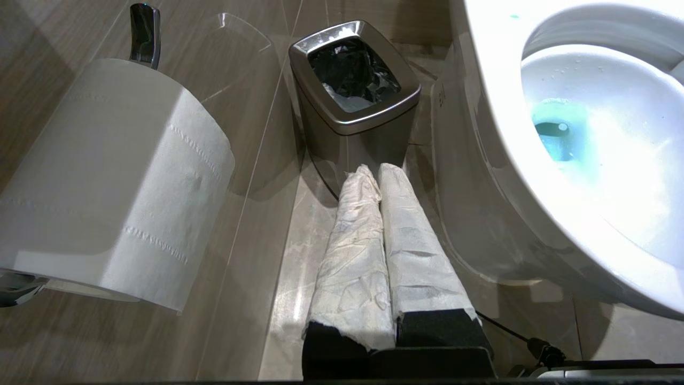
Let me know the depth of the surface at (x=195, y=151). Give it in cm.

Approx. 17.7 centimeters

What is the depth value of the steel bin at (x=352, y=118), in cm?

Approx. 56.0 centimeters

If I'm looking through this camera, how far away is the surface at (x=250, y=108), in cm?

Approx. 49.3 centimeters

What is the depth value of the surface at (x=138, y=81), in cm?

Approx. 15.6 centimeters

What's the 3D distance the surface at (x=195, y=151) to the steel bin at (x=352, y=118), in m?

Approx. 0.407 meters

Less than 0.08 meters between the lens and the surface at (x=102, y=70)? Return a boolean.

False

